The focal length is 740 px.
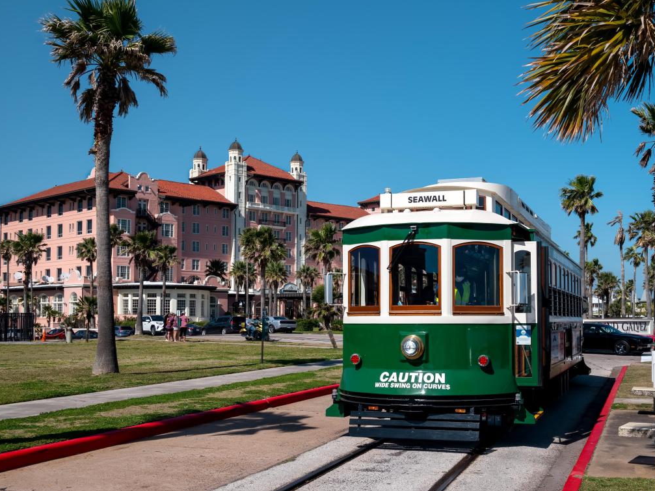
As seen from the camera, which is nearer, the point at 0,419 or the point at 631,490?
the point at 631,490

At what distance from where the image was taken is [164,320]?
61.1 meters

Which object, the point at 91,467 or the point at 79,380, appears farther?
the point at 79,380

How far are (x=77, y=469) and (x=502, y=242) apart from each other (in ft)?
20.3

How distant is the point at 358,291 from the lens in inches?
416

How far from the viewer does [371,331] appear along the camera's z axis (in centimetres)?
1021

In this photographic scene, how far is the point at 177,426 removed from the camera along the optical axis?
480 inches

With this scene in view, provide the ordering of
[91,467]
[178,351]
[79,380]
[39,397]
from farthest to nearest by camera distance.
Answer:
[178,351]
[79,380]
[39,397]
[91,467]

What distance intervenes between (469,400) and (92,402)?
318 inches

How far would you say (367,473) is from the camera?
8.77 metres

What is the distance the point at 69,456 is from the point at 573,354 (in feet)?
37.8

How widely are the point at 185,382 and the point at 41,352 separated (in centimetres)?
1610

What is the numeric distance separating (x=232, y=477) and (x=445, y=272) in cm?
380

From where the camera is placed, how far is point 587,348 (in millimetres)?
33824

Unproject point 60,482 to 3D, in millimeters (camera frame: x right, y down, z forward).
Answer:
(-2989, 2655, 8291)

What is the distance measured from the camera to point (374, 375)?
9977 mm

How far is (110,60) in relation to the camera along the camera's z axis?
2054cm

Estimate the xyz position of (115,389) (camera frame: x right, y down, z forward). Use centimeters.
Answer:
(-484, 328, 1691)

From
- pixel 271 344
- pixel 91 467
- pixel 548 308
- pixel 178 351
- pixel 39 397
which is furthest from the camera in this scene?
pixel 271 344

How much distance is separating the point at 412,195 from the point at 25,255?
7439 centimetres

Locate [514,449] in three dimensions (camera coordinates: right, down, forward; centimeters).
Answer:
(266, 292, 1057)

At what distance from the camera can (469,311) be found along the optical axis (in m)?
9.87

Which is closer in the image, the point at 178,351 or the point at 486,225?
the point at 486,225
